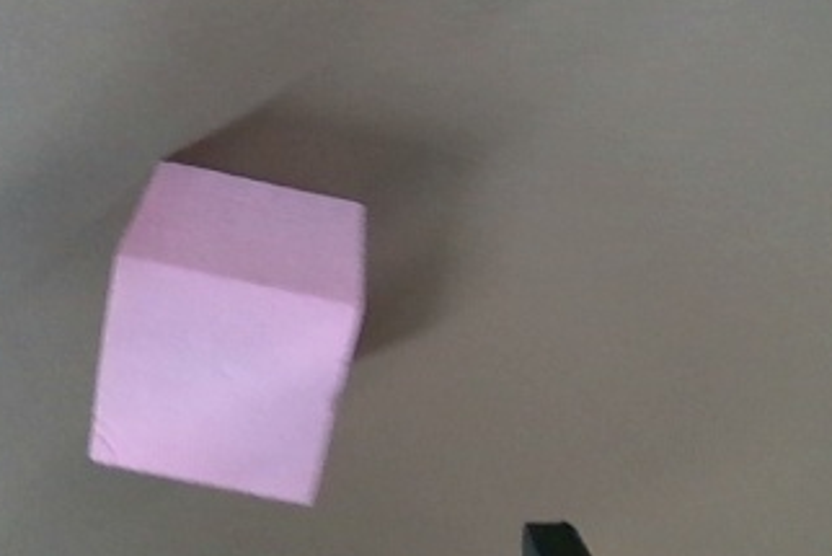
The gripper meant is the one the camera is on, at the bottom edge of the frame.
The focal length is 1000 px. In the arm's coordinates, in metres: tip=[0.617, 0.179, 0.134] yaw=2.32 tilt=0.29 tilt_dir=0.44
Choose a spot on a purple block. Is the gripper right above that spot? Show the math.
Purple block: pixel (236, 293)
Going straight down, the gripper lands at: (274, 318)
Offset right in the image ≈ -0.009 m
Offset up in the image ≈ 0.005 m
Image right, in the arm's axes = (cos(yaw), sin(yaw)) = (cos(2.32), sin(2.32)) = (-0.681, 0.732)
Image up, in the arm's axes = (-sin(yaw), cos(yaw)) = (-0.732, -0.681)
Move = offset right × image right + offset up × image up = -0.009 × (-0.681, 0.732) + 0.005 × (-0.732, -0.681) = (0.002, -0.010) m
Target = tip + move = (0.617, 0.179) + (0.002, -0.010) = (0.619, 0.169) m
Length of the move = √(0.002² + (-0.010)²) = 0.010 m
Lined up (within 0.02 m)? 0.010 < 0.02, so yes
